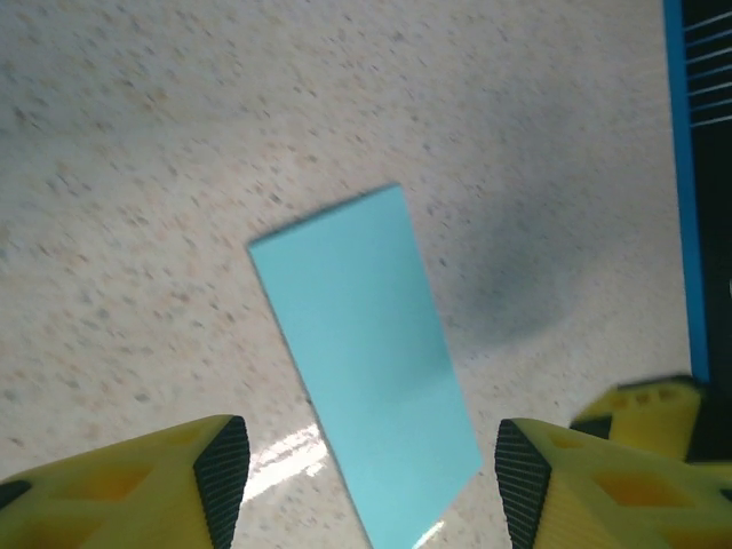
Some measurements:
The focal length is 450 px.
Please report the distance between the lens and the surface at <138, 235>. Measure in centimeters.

16.8 cm from the camera.

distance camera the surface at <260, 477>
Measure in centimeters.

19.9 cm, roughly.

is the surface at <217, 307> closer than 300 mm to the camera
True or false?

true

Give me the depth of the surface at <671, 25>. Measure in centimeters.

The camera is 50.8 cm from the surface at <671, 25>.

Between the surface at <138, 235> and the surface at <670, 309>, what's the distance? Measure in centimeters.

Estimated: 53.6 cm.

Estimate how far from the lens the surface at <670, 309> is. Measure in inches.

About 19.3 in from the camera.

